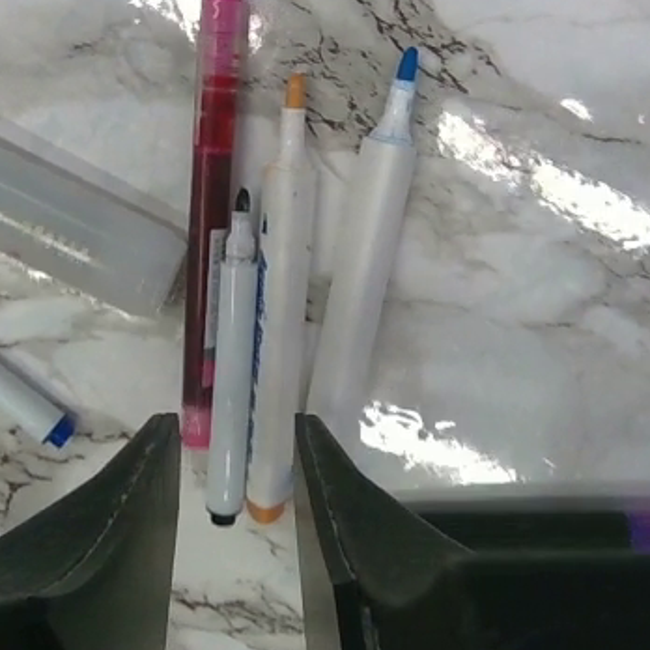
[request] Quick check: fingertips to the long red pen at (226, 12), along the approach axis, how far (mm)? Digits only.
[reply] 76
[request] What advance is still needed to bring the fingertips level with the white pen at (238, 269) (mm)? Digits only.
[reply] 42
[request] what's the side-to-side gap from the fingers to the long red pen at (226, 12)
Use mm. Digits only. Positive means right.
[reply] -2
